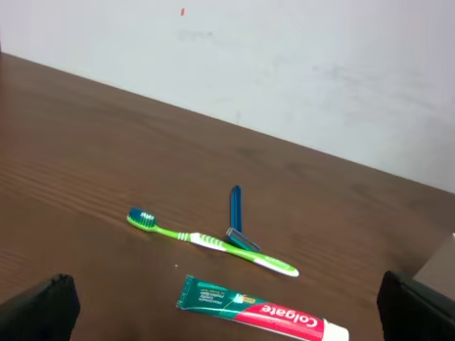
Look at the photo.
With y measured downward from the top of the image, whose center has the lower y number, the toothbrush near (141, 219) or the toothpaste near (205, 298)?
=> the toothbrush
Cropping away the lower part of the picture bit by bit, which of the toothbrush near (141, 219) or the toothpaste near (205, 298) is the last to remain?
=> the toothbrush
